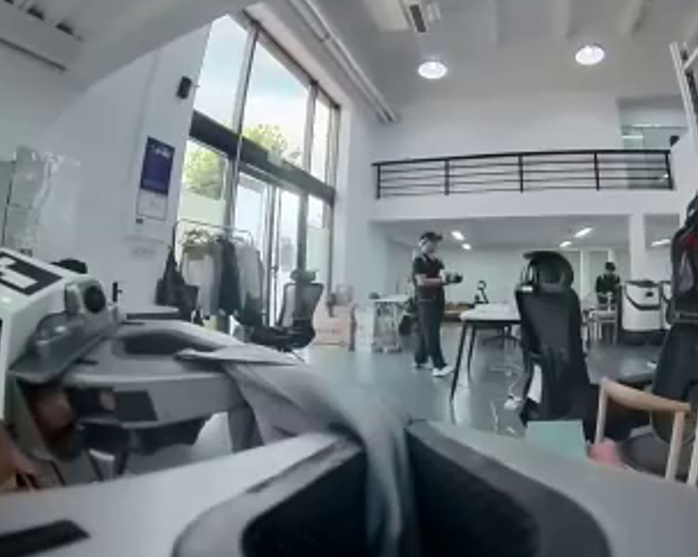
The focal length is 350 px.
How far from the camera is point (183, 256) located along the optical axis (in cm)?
329.0

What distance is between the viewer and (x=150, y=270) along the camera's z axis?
2878mm

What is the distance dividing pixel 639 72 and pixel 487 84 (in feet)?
10.65

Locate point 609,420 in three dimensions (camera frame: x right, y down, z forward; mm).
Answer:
(1067, 624, 1164)

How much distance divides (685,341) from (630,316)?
4849mm

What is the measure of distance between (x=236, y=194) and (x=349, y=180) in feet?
8.75

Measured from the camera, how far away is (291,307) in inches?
149.22

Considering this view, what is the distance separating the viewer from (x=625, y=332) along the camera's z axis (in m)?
4.58

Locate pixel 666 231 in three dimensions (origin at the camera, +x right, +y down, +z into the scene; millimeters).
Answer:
(6224, -843, 5096)

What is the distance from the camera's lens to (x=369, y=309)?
5.26 m

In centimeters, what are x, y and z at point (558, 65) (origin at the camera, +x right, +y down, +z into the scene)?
(417.3, -434.6, 547.5)

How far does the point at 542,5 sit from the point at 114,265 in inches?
286.64

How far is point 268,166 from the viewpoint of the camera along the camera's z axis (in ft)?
15.28

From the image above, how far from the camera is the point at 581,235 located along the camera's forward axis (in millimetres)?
6176

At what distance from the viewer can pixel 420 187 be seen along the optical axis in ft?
22.30

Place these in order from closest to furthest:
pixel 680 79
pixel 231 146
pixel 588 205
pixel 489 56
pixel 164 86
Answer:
pixel 680 79 → pixel 164 86 → pixel 231 146 → pixel 588 205 → pixel 489 56

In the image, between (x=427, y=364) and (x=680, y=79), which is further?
(x=427, y=364)

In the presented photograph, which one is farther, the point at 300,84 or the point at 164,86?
the point at 300,84

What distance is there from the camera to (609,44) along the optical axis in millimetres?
4917

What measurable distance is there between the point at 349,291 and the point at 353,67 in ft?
12.66

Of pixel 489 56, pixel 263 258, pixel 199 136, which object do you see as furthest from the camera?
pixel 489 56

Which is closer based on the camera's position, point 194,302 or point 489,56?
point 194,302

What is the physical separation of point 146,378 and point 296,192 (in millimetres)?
5456
